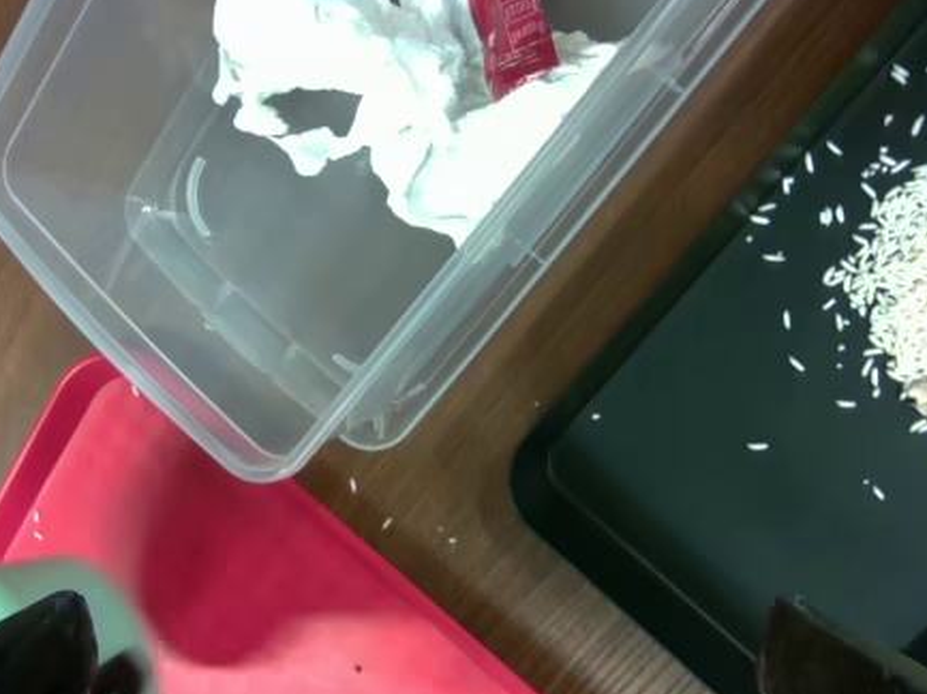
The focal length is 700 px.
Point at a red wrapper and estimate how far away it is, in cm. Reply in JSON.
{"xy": [510, 43], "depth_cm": 25.5}
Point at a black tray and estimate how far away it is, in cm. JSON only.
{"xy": [705, 525], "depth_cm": 27.9}
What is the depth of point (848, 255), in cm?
25.7
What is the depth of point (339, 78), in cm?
26.3
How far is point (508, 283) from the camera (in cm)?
29.5
